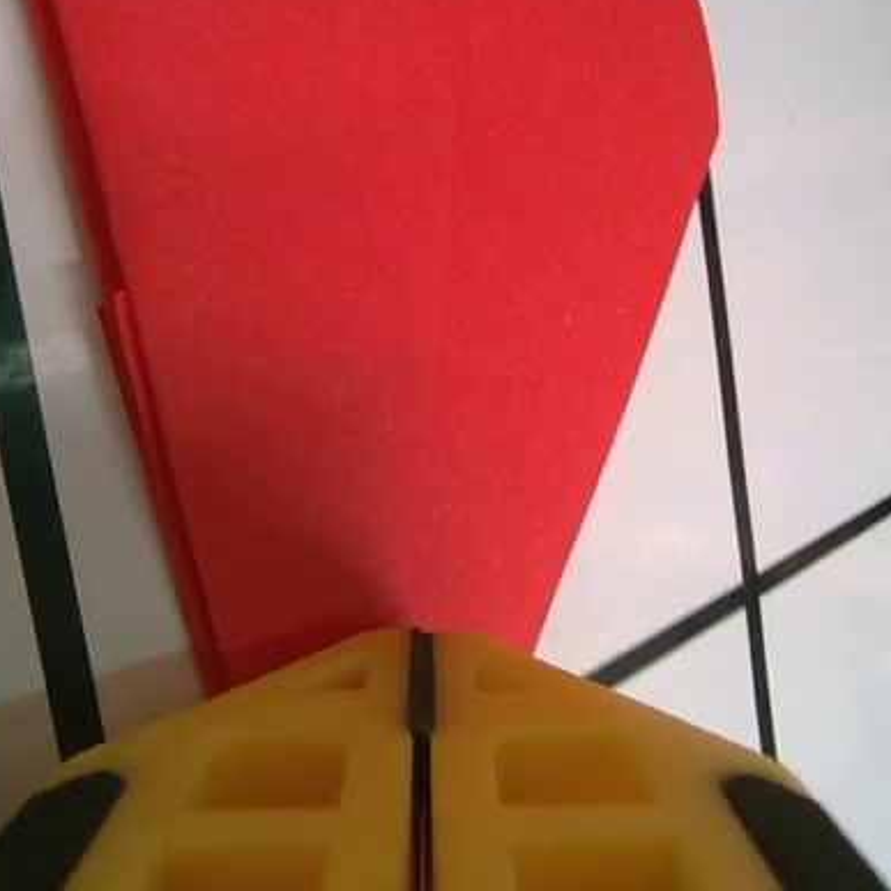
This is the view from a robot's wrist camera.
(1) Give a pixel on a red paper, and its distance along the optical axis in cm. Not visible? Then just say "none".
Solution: x=369, y=178, 9.6 cm
